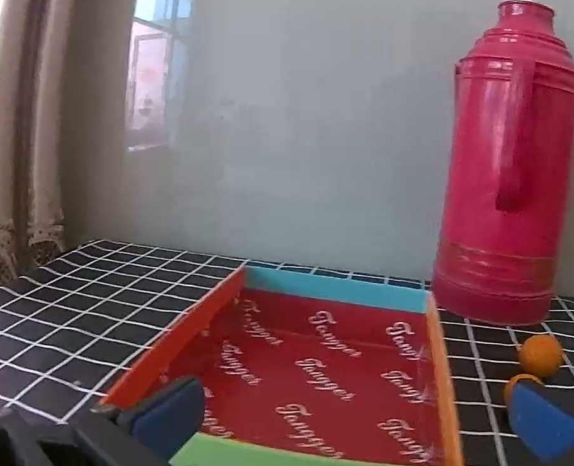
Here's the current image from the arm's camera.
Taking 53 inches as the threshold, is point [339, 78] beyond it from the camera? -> no
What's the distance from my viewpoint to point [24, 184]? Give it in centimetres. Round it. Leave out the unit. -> 63
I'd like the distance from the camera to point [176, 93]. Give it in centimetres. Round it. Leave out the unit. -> 66
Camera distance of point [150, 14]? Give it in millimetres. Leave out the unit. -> 649
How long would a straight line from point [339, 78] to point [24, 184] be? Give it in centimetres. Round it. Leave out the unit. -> 48
